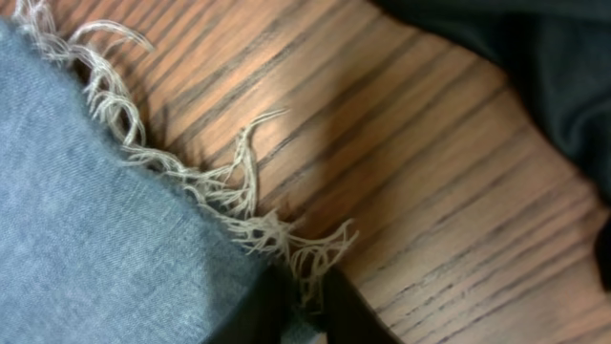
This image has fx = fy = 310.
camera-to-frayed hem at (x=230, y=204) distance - 92 mm
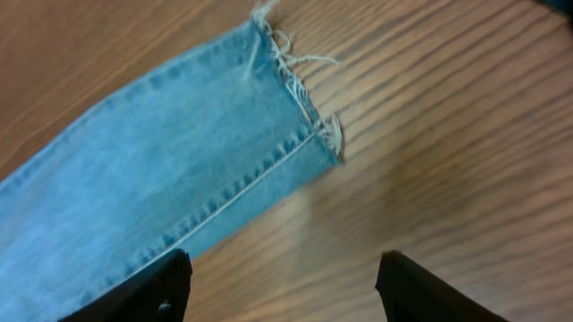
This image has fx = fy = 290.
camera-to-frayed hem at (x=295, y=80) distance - 195 mm
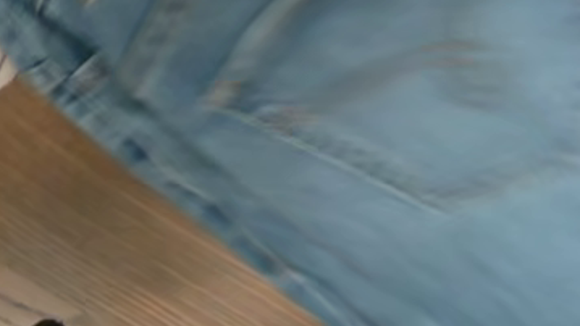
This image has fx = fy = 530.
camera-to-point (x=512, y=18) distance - 282 mm
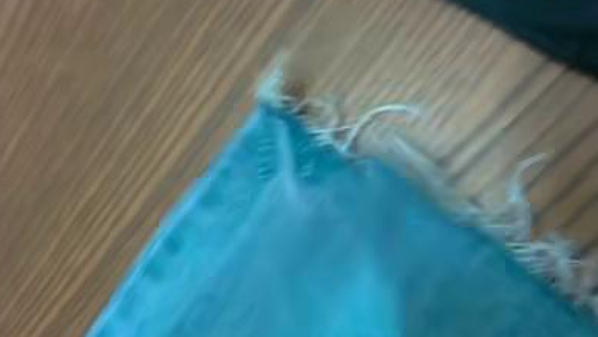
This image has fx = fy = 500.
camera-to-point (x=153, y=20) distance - 237 mm
